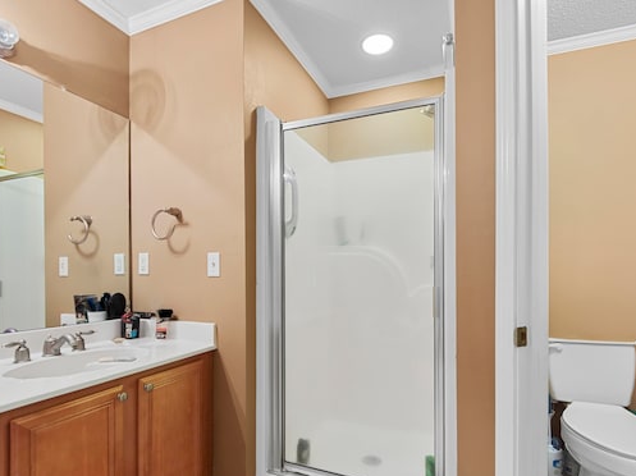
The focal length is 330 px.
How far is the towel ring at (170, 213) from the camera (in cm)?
179.6
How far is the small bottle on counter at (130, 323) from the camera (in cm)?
180.1
